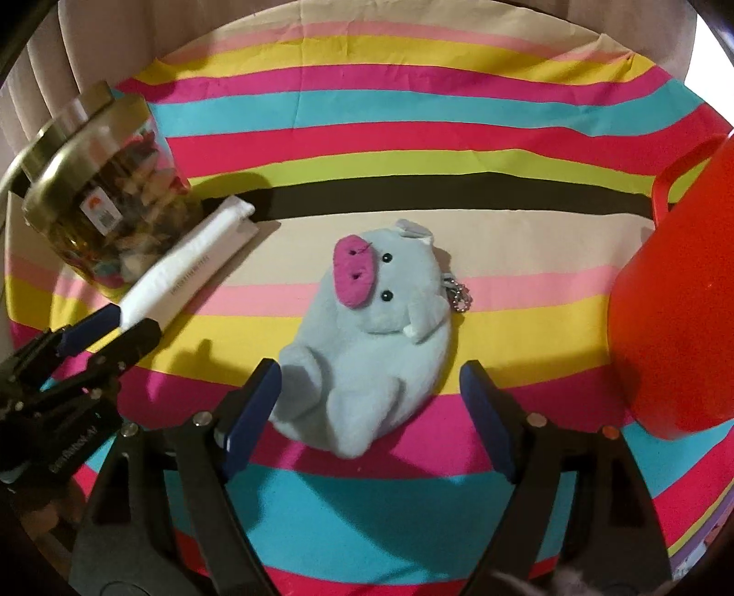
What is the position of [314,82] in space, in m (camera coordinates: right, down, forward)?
(-0.072, -0.260, 0.290)

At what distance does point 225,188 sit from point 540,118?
0.38 meters

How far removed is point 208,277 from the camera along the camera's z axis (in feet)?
0.56

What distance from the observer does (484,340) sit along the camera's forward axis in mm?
141

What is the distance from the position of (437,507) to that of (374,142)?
0.29 m

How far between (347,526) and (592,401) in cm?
14.3

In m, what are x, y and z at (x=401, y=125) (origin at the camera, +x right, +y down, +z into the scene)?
(0.033, -0.172, 0.269)

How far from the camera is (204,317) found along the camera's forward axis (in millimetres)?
167

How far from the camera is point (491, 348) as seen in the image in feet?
0.45

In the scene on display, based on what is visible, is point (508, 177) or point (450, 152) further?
point (450, 152)

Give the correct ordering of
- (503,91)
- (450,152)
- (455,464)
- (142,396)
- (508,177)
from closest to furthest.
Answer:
1. (455,464)
2. (142,396)
3. (508,177)
4. (450,152)
5. (503,91)

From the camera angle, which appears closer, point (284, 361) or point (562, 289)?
point (284, 361)

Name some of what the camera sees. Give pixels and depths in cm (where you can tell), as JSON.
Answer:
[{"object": "small ball chain", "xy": [458, 293]}, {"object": "pale blue plush pig", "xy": [367, 344], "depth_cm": 13.0}]

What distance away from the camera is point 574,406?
0.11m

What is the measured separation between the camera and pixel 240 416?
0.07 metres

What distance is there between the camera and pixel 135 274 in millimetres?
158

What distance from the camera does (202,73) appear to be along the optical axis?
0.27 meters

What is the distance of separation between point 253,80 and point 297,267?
1.003ft
